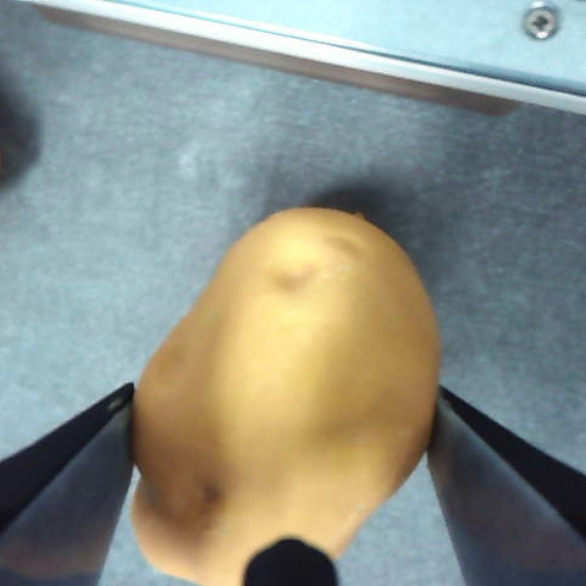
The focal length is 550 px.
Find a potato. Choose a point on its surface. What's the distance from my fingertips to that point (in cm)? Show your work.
Where the fingertips would meet: pixel (281, 397), depth ≈ 13.4 cm
Potato: pixel (285, 403), depth ≈ 9.4 cm
Ahead = object depth - fingertip depth = 9.4 - 13.4 = -4.0 cm
Right of the fingertips ≈ 0.1 cm
Down from the fingertips ≈ -0.7 cm
Total distance = √(ahead² + right² + down²) = √((-4.0)² + 0.1² + (-0.7)²) = 4.1 cm
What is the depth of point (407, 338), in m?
0.11
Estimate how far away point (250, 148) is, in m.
0.16
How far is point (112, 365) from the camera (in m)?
0.17
